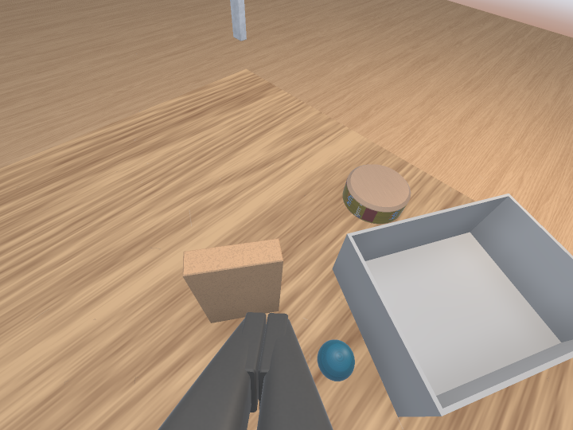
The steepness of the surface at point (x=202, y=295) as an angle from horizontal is 90 degrees.
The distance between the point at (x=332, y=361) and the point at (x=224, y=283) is 117 mm.
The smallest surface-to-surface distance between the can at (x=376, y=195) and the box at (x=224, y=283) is 150 mm.
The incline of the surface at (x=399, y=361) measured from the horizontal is 90 degrees.
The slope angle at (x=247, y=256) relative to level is 0 degrees.
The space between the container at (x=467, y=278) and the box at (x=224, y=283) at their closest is 73 mm.
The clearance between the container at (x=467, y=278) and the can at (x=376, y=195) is 39 mm.
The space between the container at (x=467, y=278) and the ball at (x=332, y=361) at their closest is 22 mm.
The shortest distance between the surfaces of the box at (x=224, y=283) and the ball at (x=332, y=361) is 55 mm.
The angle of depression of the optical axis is 53 degrees.
